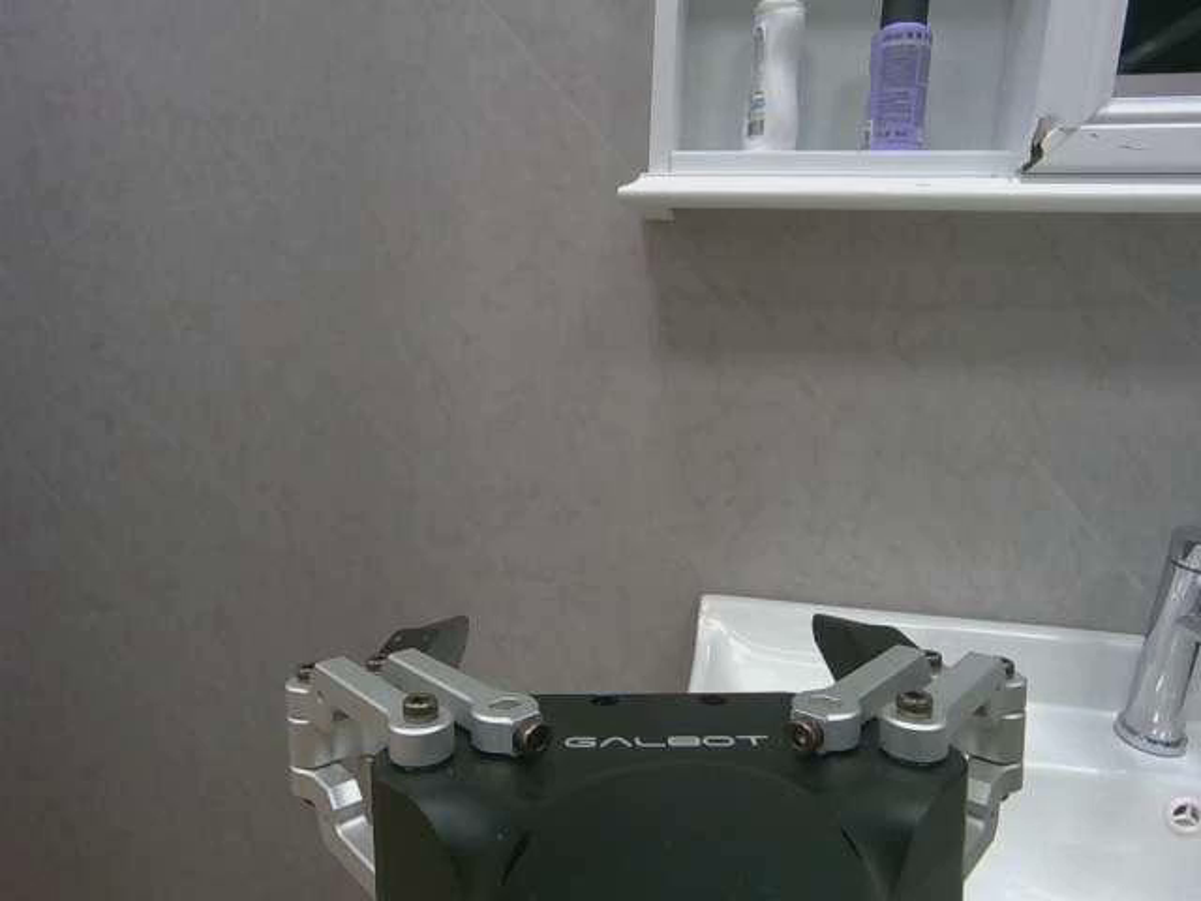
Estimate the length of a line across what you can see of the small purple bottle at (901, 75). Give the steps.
Actual span ≈ 4.1 cm
Opposite edges: (872, 73), (928, 77)
Span in pixels = √((928 − 872)² + (77 − 73)²) = 56 px
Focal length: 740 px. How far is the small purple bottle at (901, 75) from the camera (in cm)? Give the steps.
Distance from the camera = focal length × actual span / span in pixels = 740 × 4.1 / 56 = 54.2 cm
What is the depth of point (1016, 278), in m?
0.65
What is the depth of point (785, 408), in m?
0.71
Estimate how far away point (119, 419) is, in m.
0.86
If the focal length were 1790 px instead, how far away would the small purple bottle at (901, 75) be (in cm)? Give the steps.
Distance from the camera = focal length × actual span / span in pixels = 1790 × 4.1 / 56 = 131.1 cm
